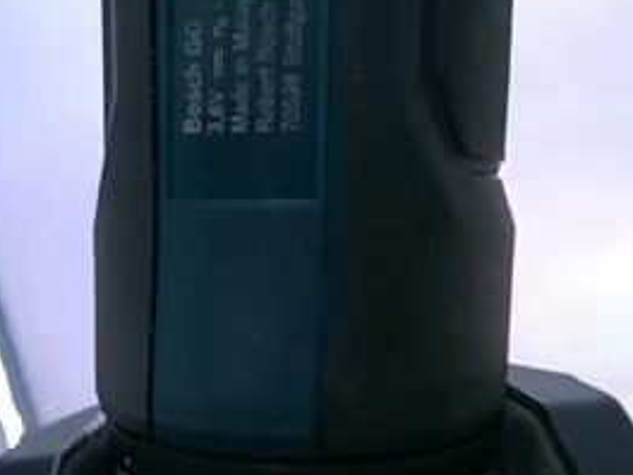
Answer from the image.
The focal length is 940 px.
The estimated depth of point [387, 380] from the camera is 75 millimeters.
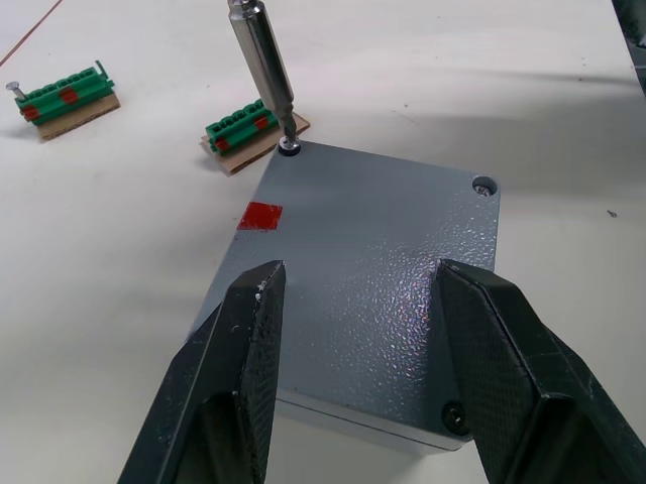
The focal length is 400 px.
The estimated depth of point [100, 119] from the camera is 225 millimeters.
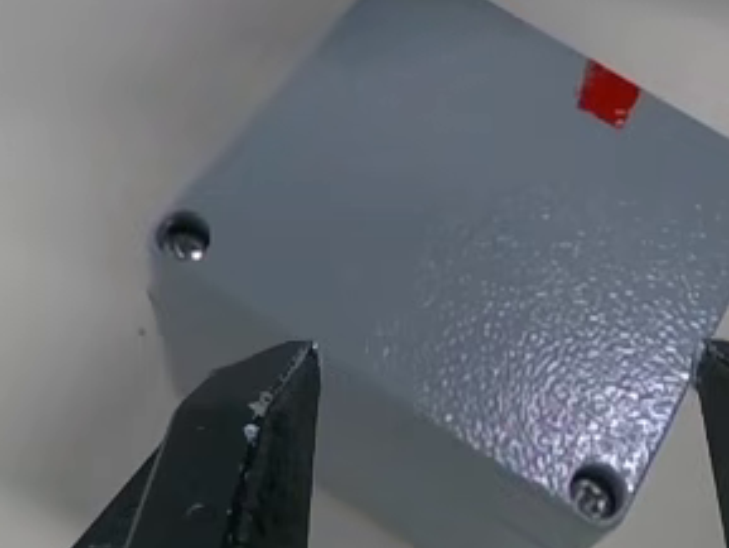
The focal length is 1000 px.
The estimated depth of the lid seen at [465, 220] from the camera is 146 millimeters.
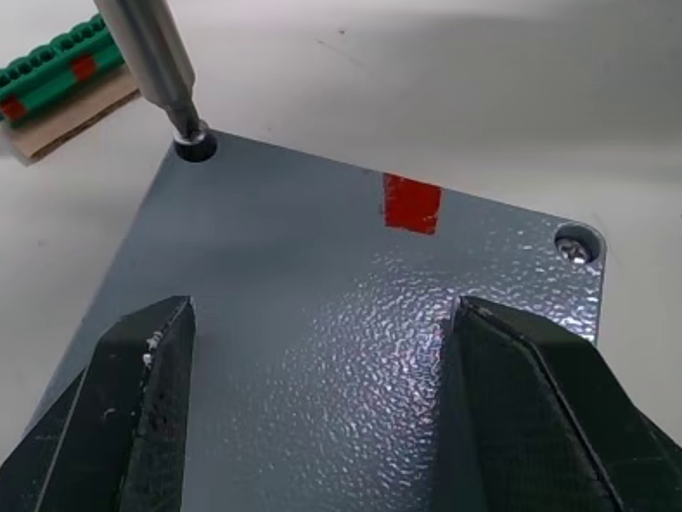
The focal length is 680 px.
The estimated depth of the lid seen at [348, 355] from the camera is 97 millimeters.
